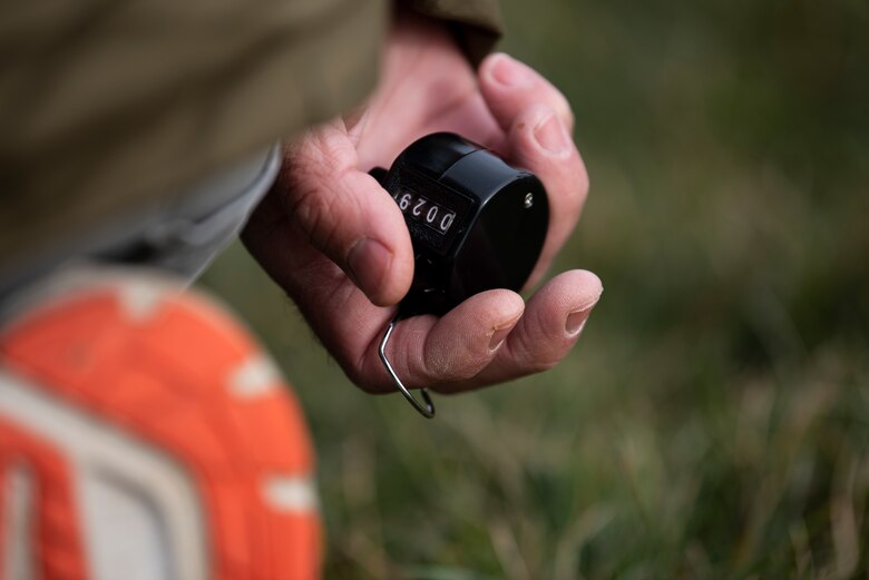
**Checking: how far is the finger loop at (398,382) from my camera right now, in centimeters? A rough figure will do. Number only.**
48

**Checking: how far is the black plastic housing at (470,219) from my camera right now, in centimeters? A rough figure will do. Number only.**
48

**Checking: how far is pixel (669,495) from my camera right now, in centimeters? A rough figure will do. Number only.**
63

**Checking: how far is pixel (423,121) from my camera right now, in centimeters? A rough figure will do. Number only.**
55

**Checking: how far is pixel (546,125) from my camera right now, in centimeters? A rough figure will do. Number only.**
52

